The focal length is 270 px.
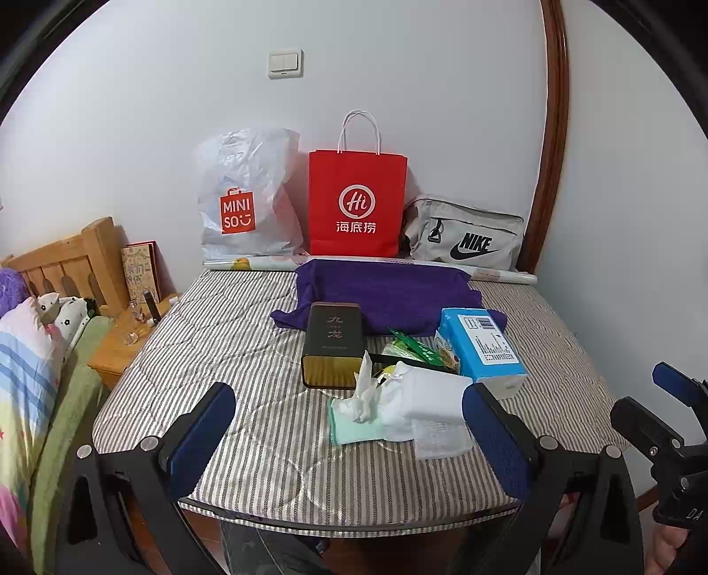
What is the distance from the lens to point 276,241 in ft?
2.018

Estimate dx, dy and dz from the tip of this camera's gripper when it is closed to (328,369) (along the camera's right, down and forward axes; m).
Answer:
(-0.026, 0.044, 0.205)

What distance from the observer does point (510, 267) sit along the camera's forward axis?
735 mm

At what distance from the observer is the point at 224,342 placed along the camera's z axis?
16.47 inches

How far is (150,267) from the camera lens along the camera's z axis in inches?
28.95

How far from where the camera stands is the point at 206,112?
0.526 m

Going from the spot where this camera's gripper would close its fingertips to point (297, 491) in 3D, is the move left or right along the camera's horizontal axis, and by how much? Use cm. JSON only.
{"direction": "left", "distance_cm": 5.5}

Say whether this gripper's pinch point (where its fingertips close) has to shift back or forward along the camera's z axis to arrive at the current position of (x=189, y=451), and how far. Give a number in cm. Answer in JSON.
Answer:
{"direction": "back", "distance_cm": 6.5}

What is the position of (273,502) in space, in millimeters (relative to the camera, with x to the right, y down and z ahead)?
(-79, 202, 221)

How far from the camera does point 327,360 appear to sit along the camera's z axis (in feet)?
1.072

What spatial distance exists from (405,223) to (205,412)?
70.5 cm

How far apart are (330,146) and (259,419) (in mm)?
648

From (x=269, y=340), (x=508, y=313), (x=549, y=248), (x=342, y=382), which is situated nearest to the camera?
(x=342, y=382)

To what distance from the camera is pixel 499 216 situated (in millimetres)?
633

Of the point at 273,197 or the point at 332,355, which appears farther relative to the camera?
the point at 273,197

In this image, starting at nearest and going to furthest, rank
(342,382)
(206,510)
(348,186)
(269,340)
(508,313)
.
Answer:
(206,510)
(342,382)
(269,340)
(508,313)
(348,186)

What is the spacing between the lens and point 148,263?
730 millimetres

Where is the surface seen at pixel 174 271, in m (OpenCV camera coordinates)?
(-0.614, -0.123, 0.805)

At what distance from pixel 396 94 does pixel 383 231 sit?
0.385 m

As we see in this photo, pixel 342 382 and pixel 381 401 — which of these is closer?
pixel 381 401

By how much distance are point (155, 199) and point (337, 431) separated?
0.857 metres

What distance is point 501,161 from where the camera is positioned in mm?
642

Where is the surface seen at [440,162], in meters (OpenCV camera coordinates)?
(0.255, -0.405, 0.656)

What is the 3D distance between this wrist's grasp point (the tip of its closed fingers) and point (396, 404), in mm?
170

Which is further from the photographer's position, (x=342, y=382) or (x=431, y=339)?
(x=431, y=339)

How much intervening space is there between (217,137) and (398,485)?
0.743 meters

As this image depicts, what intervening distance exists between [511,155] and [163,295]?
1265 millimetres
